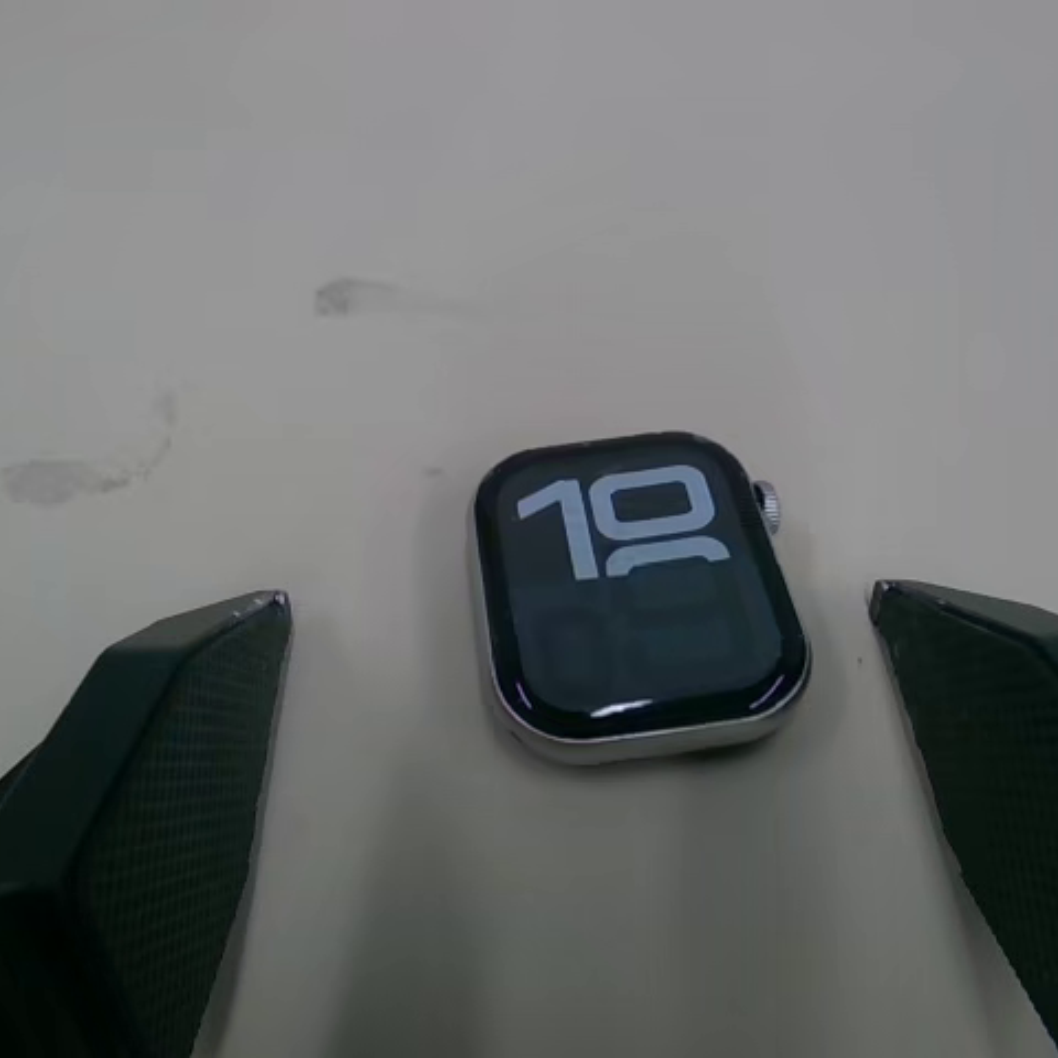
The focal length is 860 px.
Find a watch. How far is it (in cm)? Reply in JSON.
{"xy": [638, 618], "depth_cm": 8.9}
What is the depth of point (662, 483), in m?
0.099
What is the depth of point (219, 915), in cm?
7.9
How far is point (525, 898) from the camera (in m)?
0.082
